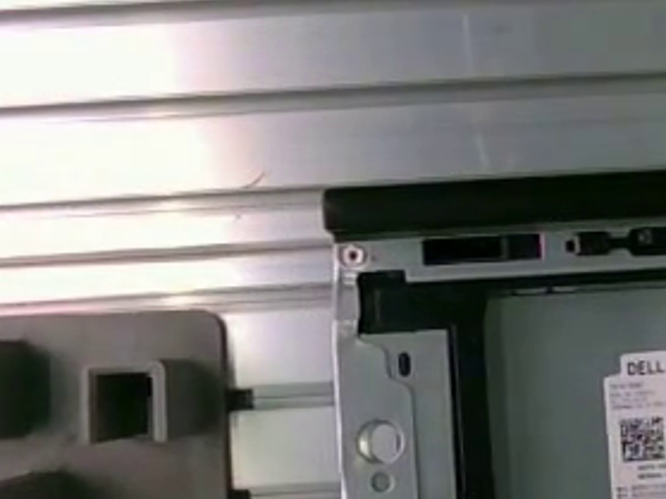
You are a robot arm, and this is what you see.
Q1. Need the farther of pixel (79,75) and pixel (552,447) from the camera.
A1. Pixel (79,75)

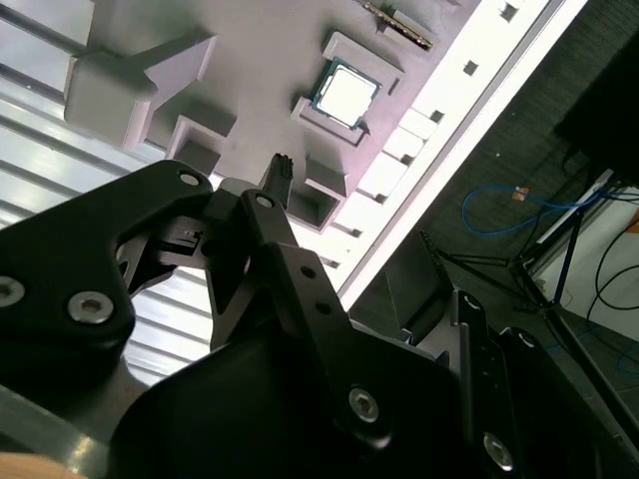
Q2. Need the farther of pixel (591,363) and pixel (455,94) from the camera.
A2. Pixel (591,363)

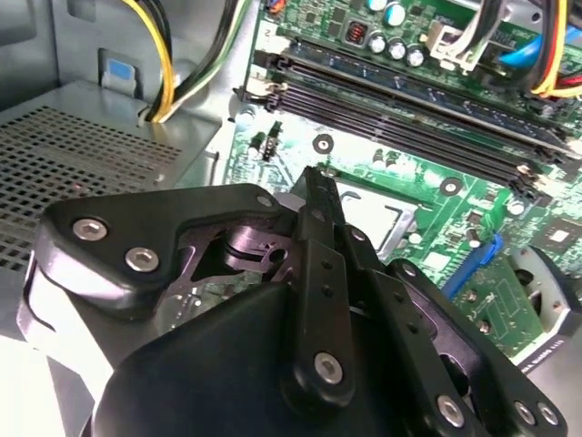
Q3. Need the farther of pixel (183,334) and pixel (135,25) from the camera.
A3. Pixel (135,25)

